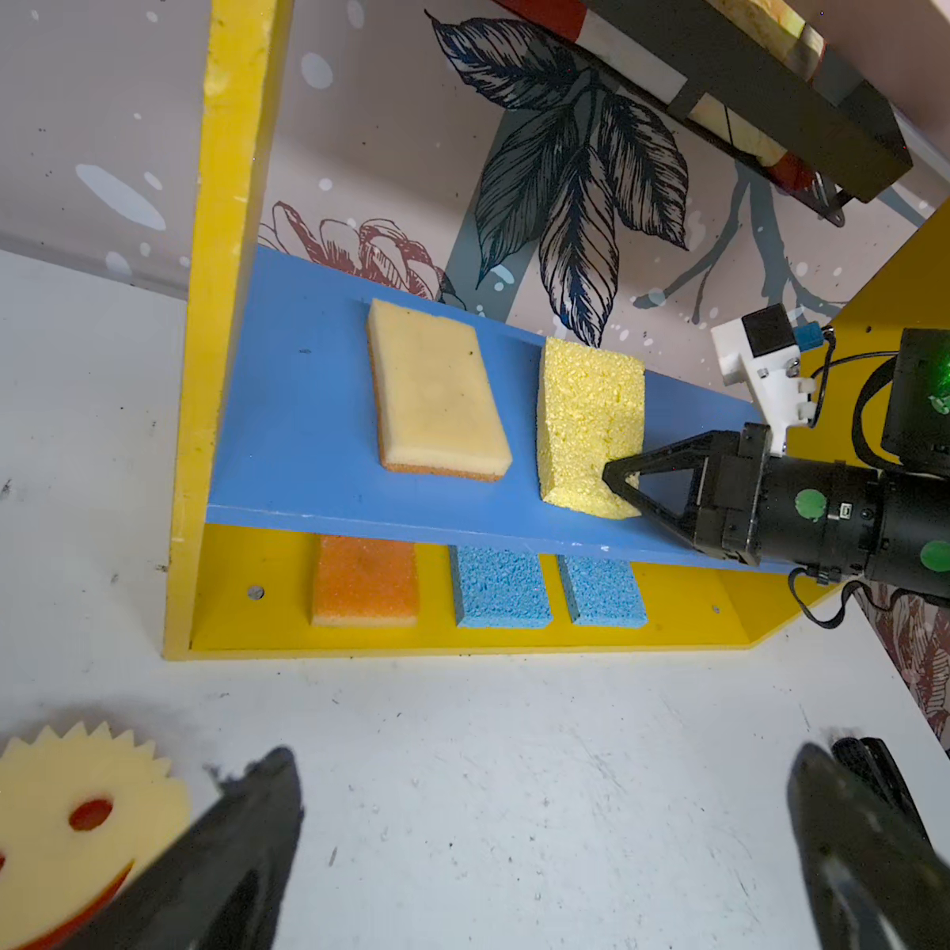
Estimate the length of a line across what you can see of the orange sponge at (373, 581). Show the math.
True size ≈ 6.7 cm
Opposite edges: (314, 580), (417, 583)
Size in the image = √((417 - 314)² + (583 - 580)²) = 103 px
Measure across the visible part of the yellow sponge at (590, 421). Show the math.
True size ≈ 11.4 cm
Opposite edges: (584, 512), (595, 349)
Size in the image = √((595 - 584)² + (512 - 349)²) = 163 px
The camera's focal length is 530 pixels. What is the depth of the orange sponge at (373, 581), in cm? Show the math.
Distance from the camera = focal length × true size / size in the image = 530 × 6.7 / 103 = 34.5 cm
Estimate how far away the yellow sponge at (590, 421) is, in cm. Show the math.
Distance from the camera = focal length × true size / size in the image = 530 × 11.4 / 163 = 37.1 cm
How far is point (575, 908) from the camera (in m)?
0.332
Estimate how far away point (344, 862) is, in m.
0.292
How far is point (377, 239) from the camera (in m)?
0.533
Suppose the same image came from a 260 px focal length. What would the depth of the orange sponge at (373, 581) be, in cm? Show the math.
Distance from the camera = focal length × true size / size in the image = 260 × 6.7 / 103 = 16.9 cm
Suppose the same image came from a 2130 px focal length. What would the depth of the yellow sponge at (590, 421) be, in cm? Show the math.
Distance from the camera = focal length × true size / size in the image = 2130 × 11.4 / 163 = 149.0 cm
